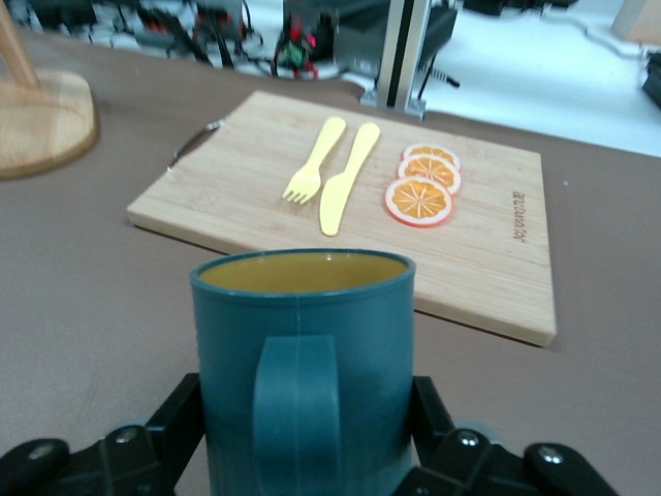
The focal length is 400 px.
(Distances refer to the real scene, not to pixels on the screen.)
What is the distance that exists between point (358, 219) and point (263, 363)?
0.233 meters

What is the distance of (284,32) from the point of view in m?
0.614

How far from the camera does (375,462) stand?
0.121 meters

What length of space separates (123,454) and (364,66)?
0.590 meters

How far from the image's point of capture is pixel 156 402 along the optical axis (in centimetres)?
22.6

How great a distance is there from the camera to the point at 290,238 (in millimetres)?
304

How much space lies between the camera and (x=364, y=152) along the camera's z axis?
387 millimetres

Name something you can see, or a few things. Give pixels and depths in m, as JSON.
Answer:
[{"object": "cup", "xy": [306, 350], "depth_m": 0.104}]

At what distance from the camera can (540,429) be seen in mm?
231

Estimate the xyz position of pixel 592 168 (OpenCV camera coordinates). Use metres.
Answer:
(0.285, -0.092, 0.438)

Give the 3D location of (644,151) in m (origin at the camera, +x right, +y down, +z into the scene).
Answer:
(0.389, -0.126, 0.496)

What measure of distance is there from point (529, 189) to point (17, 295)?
421 millimetres

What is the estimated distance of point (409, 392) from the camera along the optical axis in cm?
13.6

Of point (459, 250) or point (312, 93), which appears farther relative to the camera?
point (312, 93)

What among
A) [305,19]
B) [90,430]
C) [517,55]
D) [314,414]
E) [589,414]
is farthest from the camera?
[517,55]

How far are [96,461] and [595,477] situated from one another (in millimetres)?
123

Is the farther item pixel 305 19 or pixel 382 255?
pixel 305 19

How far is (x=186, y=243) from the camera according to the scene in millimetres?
315
